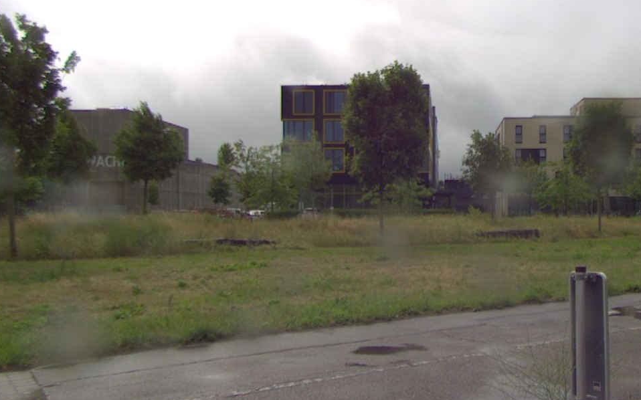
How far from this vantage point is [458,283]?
11242 mm

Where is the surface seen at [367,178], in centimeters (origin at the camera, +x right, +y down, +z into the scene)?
(188, -79, 2558)

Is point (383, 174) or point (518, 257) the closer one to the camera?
point (518, 257)

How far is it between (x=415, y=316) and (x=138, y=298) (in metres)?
4.49

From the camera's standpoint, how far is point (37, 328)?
7429mm

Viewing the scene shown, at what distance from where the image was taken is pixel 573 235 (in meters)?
29.1

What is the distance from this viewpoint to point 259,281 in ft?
40.8

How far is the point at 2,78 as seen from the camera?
64.8 ft

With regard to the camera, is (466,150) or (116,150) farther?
(116,150)

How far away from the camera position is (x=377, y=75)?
25.4 m

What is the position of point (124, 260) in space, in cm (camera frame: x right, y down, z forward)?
(-517, 158, 1865)

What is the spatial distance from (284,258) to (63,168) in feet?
97.0

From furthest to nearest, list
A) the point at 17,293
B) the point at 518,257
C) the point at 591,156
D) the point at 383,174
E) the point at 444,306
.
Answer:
the point at 591,156 → the point at 383,174 → the point at 518,257 → the point at 17,293 → the point at 444,306

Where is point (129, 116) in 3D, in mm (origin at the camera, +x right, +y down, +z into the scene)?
(-14720, -6256, 54884)

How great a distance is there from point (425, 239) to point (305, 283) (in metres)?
15.9

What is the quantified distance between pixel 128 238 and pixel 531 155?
58.9 m

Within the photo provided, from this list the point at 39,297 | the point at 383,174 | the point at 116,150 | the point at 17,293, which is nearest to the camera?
the point at 39,297

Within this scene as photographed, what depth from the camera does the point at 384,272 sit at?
44.7ft

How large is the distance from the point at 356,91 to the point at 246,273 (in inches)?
545

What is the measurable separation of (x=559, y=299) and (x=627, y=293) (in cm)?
146

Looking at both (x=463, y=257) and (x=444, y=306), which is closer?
(x=444, y=306)

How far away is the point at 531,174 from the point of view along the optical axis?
228 feet

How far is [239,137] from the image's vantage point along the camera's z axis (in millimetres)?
41846
